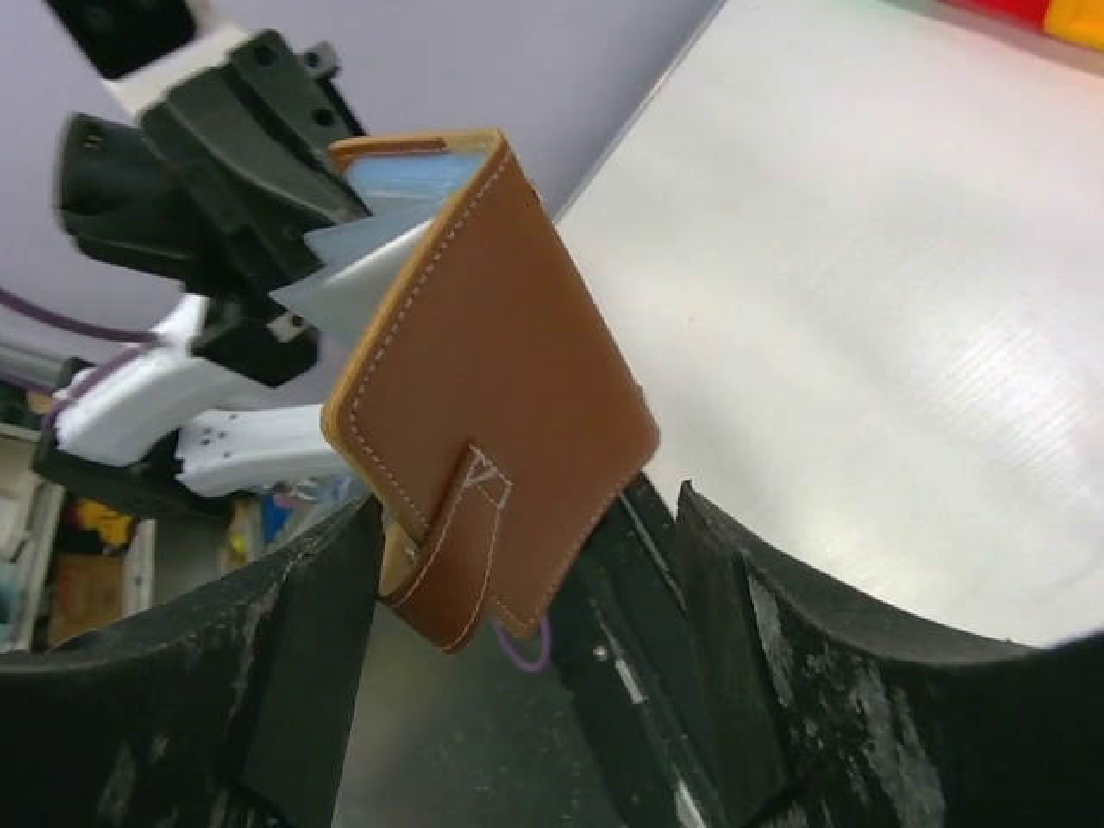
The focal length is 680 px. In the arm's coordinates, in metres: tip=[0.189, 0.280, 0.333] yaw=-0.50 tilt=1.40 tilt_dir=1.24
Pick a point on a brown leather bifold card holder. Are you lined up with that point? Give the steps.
Brown leather bifold card holder: at (489, 413)
Going straight down, the gripper lands at: (529, 507)
Error right in the image: about 0.005 m (measured parallel to the ground, though from here the point appears left of the landing spot)
Error up in the image: about 0.015 m
Image right, in the arm's axes = (cos(yaw), sin(yaw)) = (cos(-0.50), sin(-0.50)) = (0.878, -0.479)
Image up, in the arm's axes = (-sin(yaw), cos(yaw)) = (0.479, 0.878)
Move = error right * image right + error up * image up = 0.005 * (0.878, -0.479) + 0.015 * (0.479, 0.878) = (0.012, 0.011) m
Target = tip + move = (0.189, 0.280) + (0.012, 0.011) = (0.201, 0.291) m
Distance to move = sqrt(0.012^2 + 0.011^2) = 0.016 m
Lined up (within 0.02 m)? 0.016 < 0.02, so yes
